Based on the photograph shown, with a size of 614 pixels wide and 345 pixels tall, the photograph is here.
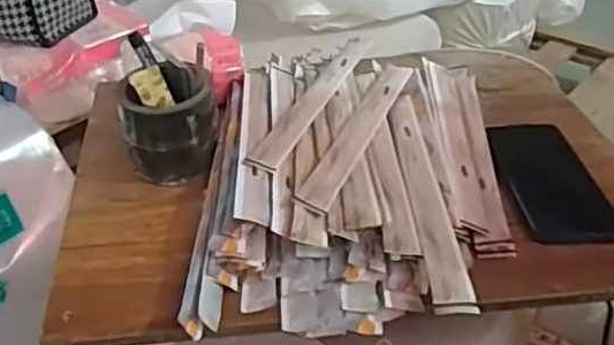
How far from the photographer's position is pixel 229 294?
54.6 cm

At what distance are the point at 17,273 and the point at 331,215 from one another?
60.5 centimetres

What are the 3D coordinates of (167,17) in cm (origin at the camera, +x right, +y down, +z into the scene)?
(-16.0, -17.8, 72.6)

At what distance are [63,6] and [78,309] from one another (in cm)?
74.6

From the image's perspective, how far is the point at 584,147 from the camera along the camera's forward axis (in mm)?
705

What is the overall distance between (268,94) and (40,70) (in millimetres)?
596

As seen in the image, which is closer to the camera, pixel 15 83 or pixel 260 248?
pixel 260 248

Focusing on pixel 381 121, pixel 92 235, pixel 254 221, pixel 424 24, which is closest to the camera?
pixel 254 221

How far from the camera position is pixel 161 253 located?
23.20 inches

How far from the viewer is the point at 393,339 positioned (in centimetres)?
65.2

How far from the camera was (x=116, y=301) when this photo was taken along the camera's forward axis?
21.72 inches

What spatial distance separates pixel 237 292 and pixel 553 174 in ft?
1.066

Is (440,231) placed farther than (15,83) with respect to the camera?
No

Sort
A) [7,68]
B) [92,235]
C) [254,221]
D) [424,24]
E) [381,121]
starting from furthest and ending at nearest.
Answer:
[424,24] > [7,68] > [381,121] > [92,235] > [254,221]

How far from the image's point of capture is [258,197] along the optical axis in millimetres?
564

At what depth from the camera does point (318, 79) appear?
2.364 ft

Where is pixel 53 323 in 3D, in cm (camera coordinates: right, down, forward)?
(-20.5, 12.1, 52.8)

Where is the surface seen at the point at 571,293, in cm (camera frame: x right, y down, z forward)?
(20.5, 9.2, 56.3)

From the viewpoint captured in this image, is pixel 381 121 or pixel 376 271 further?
pixel 381 121

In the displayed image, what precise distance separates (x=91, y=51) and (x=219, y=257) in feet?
2.246

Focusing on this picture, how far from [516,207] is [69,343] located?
40.1cm

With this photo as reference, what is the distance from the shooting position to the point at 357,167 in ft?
2.002

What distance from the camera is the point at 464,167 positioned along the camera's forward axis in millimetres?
651
